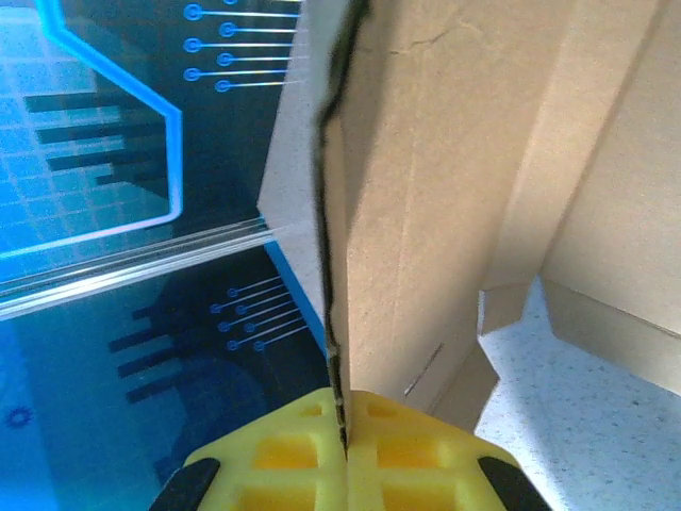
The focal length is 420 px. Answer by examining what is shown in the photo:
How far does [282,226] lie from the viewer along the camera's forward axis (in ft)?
2.307

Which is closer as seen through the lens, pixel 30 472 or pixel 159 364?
pixel 30 472

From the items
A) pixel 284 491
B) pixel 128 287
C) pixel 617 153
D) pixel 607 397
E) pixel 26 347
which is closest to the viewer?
pixel 284 491

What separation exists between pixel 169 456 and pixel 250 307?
262 millimetres

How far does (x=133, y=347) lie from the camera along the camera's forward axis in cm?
64.4

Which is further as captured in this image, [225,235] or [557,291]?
[225,235]

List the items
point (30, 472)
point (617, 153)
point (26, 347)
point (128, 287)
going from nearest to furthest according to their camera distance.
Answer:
point (617, 153)
point (30, 472)
point (26, 347)
point (128, 287)

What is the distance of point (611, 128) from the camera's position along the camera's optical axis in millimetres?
166

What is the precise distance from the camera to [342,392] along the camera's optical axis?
0.069m

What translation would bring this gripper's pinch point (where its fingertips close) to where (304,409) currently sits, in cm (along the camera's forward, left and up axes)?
(-1.3, 0.9, 0.6)

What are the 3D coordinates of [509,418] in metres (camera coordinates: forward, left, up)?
(0.392, -0.158, -0.151)

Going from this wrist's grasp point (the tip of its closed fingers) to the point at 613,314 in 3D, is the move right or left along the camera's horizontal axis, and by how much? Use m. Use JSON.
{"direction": "right", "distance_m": 0.177}

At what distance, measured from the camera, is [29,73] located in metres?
0.404

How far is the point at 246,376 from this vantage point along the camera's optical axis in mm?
672

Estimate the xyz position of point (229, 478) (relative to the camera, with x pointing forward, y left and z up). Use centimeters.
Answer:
(5.9, 1.6, -3.1)

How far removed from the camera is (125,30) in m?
0.414

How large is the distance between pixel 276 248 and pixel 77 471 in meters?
0.454

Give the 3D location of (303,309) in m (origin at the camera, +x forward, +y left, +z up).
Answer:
(0.754, 0.069, -0.089)

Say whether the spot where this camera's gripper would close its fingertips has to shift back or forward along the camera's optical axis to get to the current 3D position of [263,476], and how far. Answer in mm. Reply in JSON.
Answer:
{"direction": "back", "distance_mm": 34}

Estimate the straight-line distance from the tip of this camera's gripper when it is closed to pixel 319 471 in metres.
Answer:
0.033

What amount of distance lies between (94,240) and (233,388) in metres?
0.313

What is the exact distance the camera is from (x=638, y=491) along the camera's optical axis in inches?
11.99

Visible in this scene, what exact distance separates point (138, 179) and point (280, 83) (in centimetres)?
23.8

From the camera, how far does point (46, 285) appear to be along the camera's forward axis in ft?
2.052

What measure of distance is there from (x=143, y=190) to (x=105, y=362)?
10.42 inches

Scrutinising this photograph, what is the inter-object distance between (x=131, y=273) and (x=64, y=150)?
0.818 feet

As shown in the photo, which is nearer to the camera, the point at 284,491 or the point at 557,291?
the point at 284,491
